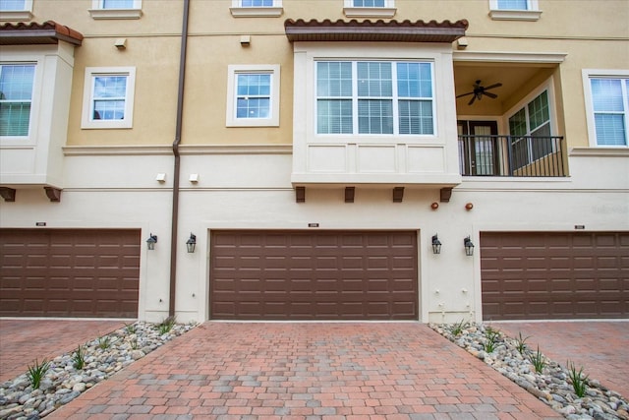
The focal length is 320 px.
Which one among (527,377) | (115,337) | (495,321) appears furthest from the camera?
(495,321)

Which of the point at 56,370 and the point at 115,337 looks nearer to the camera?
the point at 56,370

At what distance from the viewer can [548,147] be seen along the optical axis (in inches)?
312

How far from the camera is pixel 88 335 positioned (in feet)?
20.1

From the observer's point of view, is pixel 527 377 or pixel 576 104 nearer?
pixel 527 377

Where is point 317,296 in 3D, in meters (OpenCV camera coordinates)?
(0.08, 1.94, 7.25)

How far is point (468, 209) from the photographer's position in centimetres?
726

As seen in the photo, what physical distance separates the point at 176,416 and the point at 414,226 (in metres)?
5.60

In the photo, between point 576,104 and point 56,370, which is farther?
point 576,104

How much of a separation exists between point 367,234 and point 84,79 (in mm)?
7509

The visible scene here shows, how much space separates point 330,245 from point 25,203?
692cm

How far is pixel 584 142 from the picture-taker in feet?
24.4

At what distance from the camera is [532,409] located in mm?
3516

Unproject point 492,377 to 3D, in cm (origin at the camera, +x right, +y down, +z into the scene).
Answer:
(237, 222, 431)

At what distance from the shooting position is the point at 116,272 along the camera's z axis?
7.28 metres

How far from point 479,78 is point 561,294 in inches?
223

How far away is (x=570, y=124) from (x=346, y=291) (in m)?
6.42

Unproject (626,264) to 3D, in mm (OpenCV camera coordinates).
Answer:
(7080, 1226, 7355)

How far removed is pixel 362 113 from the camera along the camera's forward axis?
23.3 feet

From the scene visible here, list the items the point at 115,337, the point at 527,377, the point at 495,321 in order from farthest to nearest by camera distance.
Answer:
1. the point at 495,321
2. the point at 115,337
3. the point at 527,377

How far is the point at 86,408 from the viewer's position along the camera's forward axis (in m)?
3.53

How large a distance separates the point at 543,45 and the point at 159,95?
359 inches

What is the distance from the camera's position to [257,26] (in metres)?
7.73
